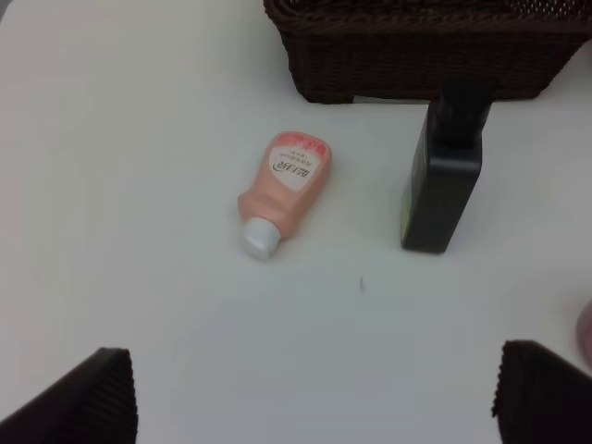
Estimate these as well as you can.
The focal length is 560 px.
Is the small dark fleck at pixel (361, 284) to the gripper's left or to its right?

Right

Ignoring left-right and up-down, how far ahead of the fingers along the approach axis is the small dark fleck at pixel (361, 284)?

0.265 metres

